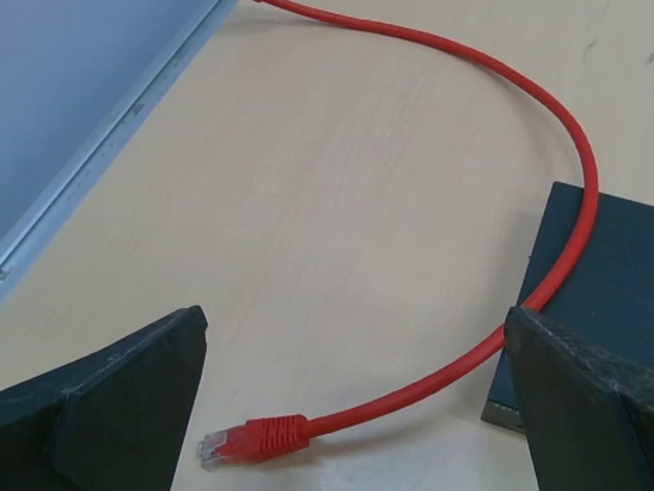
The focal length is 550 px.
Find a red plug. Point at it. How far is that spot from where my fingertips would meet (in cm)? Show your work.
Where the fingertips would meet: pixel (354, 318), depth ≈ 14.9 cm
Red plug: pixel (255, 441), depth ≈ 19.5 cm
Ahead = object depth - fingertip depth = 19.5 - 14.9 = 4.6 cm
Right of the fingertips ≈ -3.7 cm
Down from the fingertips ≈ 4.9 cm
Distance = √(ahead² + right² + down²) = √(4.6² + (-3.7)² + 4.9²) = 7.7 cm
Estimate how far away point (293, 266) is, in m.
0.245
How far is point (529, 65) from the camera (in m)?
0.303
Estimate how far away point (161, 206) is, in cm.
27.0
